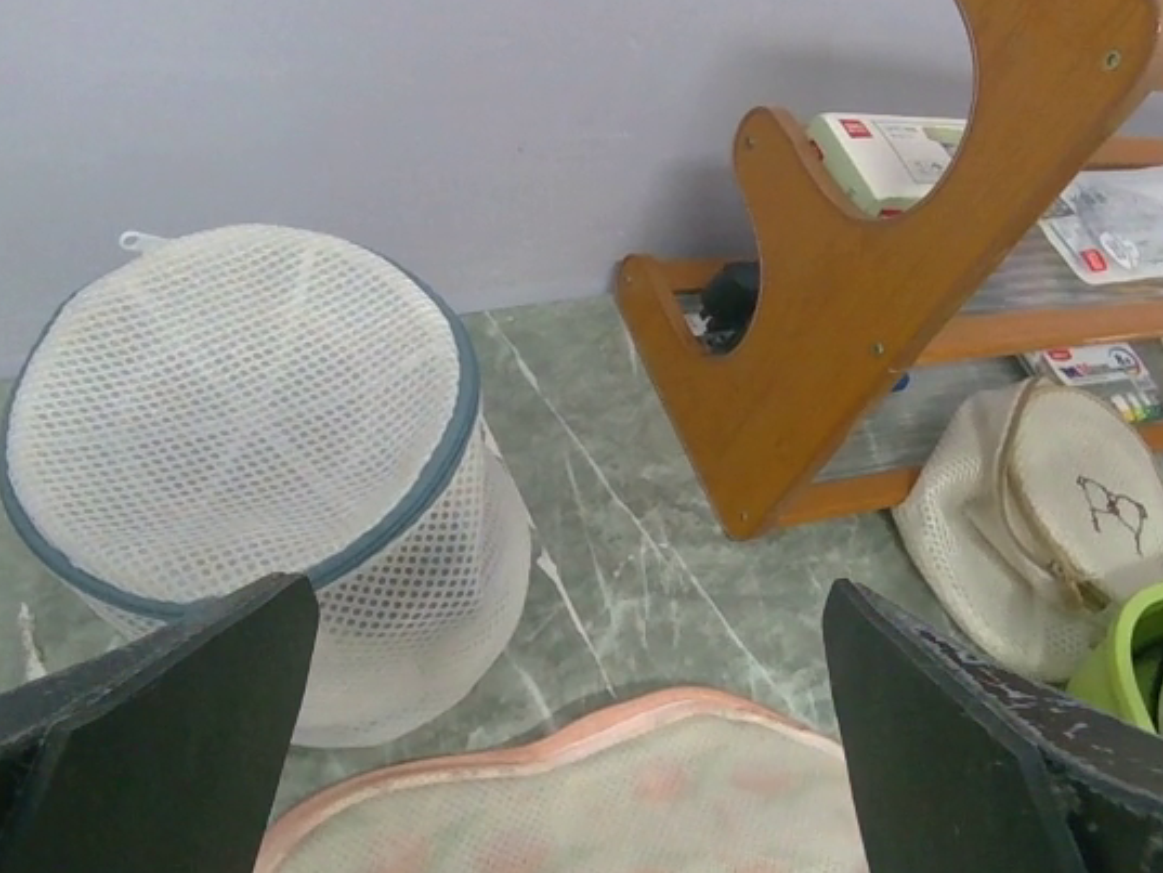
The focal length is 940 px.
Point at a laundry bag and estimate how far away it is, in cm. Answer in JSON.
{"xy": [245, 430], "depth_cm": 32.4}
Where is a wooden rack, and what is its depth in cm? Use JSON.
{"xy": [915, 289], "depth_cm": 36.0}
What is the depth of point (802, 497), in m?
0.505
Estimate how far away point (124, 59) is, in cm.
34.9
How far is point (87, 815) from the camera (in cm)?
8.5
